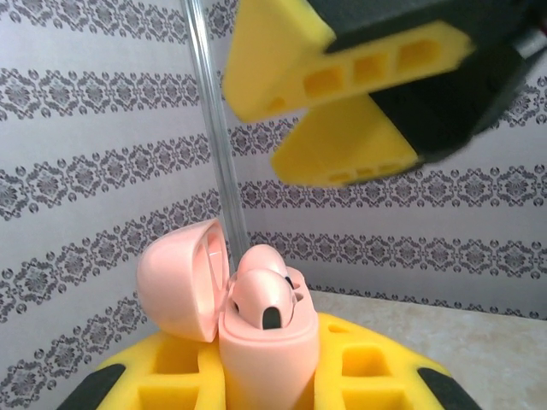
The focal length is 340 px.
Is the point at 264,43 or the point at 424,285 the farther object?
the point at 424,285

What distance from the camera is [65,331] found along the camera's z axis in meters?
0.530

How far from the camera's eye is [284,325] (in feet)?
0.207

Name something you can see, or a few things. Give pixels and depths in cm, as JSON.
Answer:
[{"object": "pink charging case", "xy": [266, 363], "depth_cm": 5.9}, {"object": "pinkish earbud", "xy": [266, 301], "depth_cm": 6.3}]

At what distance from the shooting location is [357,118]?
15.1 centimetres

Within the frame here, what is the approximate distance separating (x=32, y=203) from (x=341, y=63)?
55.6 centimetres

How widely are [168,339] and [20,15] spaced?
2.027 ft

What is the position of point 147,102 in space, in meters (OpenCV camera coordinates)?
(-0.240, -0.209, 0.668)

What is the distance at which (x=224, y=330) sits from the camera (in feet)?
0.207

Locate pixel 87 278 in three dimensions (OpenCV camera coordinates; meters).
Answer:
(-0.304, 0.118, 0.563)

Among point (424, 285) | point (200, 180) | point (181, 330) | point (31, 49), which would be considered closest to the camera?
point (181, 330)

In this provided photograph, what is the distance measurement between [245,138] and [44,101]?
0.408m

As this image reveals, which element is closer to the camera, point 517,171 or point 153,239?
point 517,171

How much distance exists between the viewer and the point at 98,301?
57.8 cm

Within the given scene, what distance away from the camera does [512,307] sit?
605 millimetres

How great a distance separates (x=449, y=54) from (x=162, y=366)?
0.314 feet

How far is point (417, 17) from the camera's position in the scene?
0.220 feet

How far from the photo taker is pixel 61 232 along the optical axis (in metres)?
0.529
